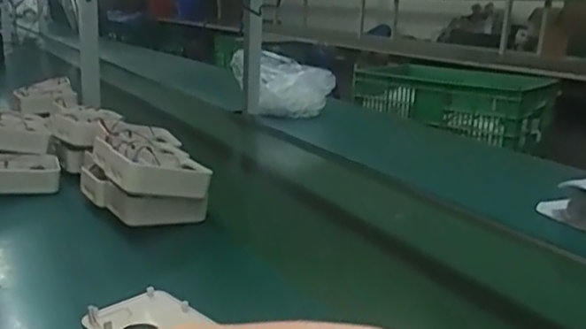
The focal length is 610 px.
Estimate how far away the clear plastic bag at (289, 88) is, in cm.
176.9
